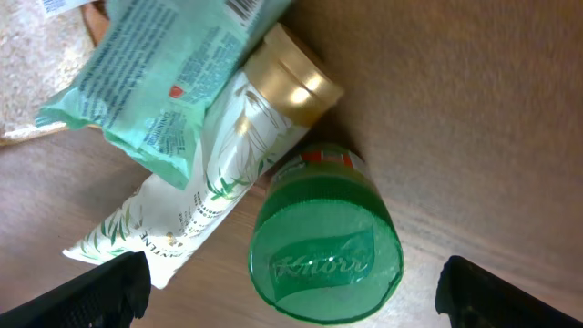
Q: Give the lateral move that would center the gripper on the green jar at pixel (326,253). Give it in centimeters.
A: 1.6 centimeters right
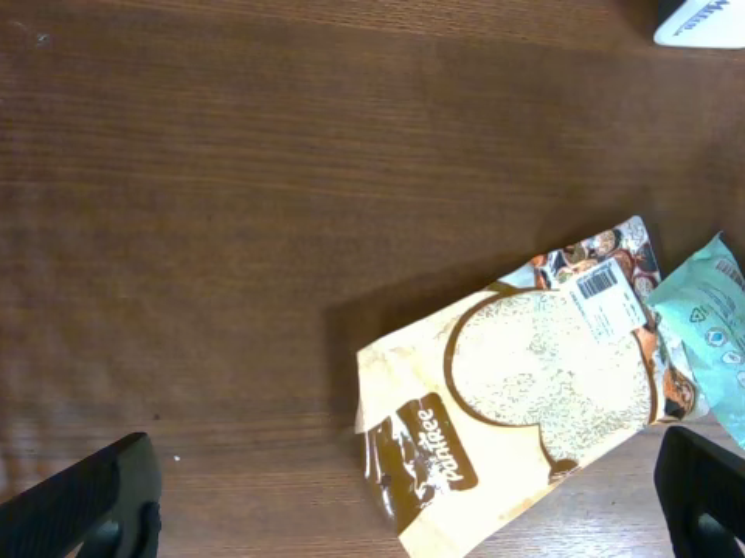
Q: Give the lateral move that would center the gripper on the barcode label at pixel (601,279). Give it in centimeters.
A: 12.5 centimeters right
